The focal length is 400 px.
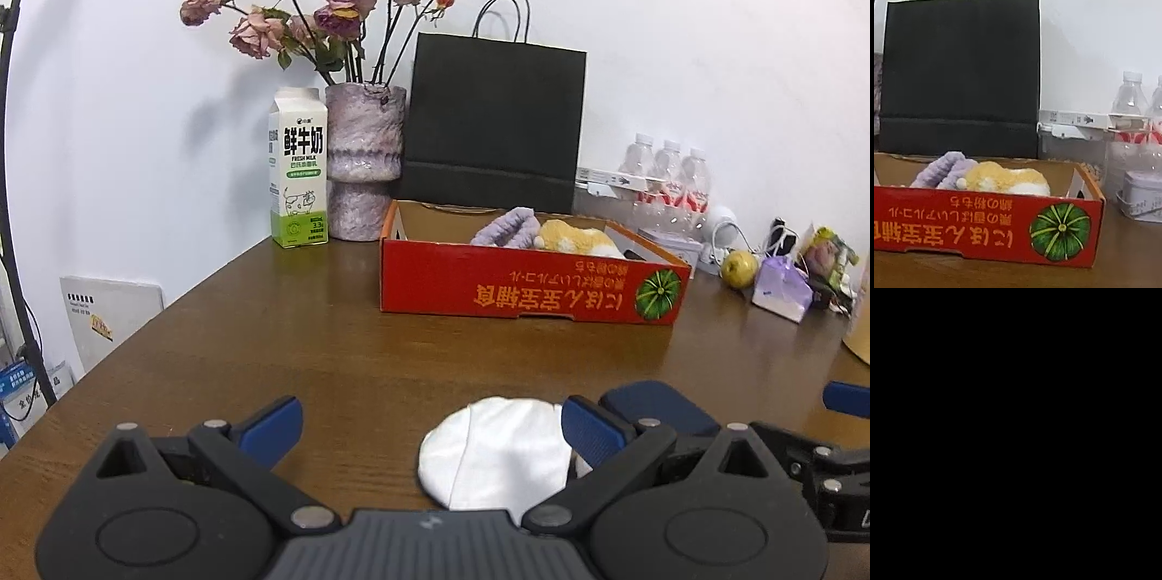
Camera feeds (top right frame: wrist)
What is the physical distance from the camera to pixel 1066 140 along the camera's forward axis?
60.2cm

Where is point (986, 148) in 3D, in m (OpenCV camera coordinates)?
(-0.048, 0.006, 0.604)

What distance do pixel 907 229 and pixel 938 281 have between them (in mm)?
73

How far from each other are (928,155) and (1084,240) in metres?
0.329

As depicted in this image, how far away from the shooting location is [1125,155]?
0.641m

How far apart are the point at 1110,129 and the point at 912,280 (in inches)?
13.61

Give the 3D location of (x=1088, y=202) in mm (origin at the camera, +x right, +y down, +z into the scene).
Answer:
(67, 53, 367)

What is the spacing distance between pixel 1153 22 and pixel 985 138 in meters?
0.373

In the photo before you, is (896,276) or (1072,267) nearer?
(896,276)

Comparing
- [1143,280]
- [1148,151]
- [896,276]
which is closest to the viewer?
[896,276]

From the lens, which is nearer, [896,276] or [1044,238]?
[896,276]

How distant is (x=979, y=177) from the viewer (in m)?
0.467

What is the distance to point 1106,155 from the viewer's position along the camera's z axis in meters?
0.600

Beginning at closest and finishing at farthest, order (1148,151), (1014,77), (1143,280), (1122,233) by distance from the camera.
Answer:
(1143,280), (1122,233), (1014,77), (1148,151)

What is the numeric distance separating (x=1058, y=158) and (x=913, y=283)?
1.134 feet

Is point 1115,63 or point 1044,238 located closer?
point 1044,238

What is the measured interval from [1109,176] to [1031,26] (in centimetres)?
26.9

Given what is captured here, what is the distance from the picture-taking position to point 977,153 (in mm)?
605

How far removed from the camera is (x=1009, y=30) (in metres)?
0.582

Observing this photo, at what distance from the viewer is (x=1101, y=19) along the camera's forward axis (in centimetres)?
67.8

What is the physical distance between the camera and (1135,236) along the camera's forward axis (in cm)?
49.1

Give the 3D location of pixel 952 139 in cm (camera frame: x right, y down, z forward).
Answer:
(-10.1, -0.8, 60.9)

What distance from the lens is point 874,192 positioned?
14.65 inches
